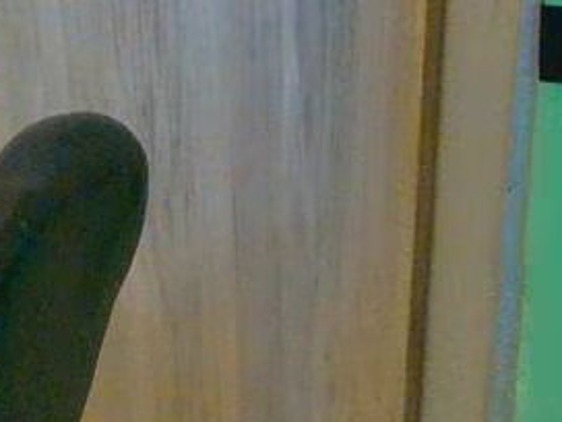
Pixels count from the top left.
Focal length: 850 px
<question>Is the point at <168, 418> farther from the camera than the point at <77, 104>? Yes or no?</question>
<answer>Yes</answer>
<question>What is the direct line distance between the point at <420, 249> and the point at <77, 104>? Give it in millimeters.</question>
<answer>190 millimetres</answer>
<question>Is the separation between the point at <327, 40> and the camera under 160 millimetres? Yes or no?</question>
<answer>No</answer>
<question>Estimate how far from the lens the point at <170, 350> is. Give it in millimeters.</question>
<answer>492 millimetres</answer>
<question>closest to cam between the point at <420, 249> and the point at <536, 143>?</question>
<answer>The point at <536, 143></answer>
